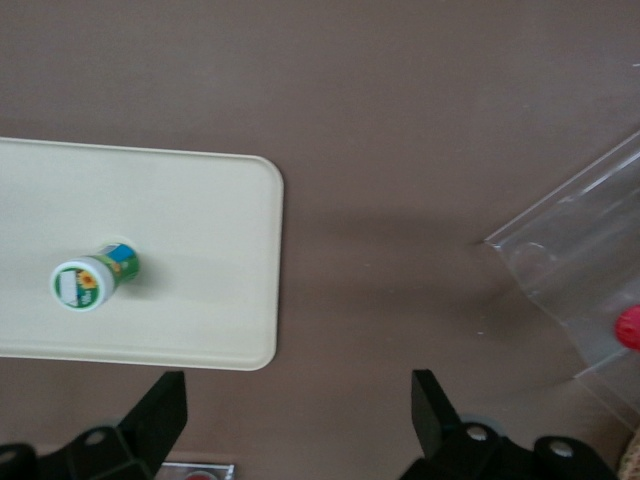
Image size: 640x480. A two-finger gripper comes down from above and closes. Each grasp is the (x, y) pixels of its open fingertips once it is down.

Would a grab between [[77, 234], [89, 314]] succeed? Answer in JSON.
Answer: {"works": true}

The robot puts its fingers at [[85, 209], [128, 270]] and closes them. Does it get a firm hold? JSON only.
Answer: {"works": false, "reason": "slips"}

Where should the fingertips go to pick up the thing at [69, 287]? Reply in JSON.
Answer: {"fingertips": [[73, 246], [117, 305]]}

